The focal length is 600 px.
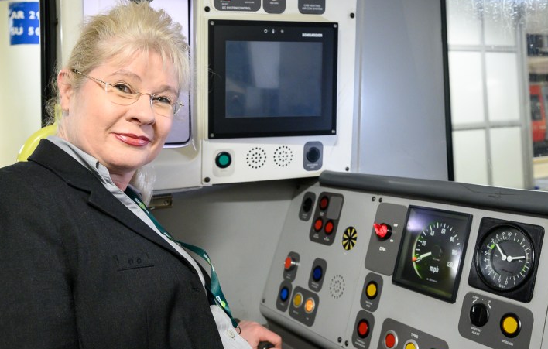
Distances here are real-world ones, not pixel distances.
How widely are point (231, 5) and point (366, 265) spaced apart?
3.18 ft

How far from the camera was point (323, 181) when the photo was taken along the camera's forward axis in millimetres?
2225

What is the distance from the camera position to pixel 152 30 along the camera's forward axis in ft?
4.38

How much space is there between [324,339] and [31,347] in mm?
1203

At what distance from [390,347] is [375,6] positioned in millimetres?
1256

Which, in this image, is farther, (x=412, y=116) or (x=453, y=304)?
(x=412, y=116)

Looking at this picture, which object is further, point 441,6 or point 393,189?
point 441,6

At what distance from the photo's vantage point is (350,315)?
1.91 metres

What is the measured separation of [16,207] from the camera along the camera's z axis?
105 cm

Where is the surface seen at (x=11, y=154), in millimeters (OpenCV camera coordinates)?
(-1235, -94, 2818)

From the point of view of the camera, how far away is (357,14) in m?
2.23

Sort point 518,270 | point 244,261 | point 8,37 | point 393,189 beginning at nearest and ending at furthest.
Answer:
point 518,270
point 393,189
point 244,261
point 8,37

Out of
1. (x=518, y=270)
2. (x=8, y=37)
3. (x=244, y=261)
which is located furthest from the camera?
(x=8, y=37)

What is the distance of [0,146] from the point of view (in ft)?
9.24

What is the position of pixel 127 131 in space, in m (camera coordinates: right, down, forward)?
(-0.32, -0.09, 1.29)

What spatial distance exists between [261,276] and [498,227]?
41.6 inches

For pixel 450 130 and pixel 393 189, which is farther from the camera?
pixel 450 130

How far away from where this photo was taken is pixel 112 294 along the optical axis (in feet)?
3.61

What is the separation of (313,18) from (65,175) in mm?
1223

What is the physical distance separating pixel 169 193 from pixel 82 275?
102cm

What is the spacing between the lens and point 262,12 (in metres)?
2.07

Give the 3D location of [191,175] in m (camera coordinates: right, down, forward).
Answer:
(-0.28, 0.00, 2.04)

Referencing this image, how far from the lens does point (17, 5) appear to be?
2.71 m
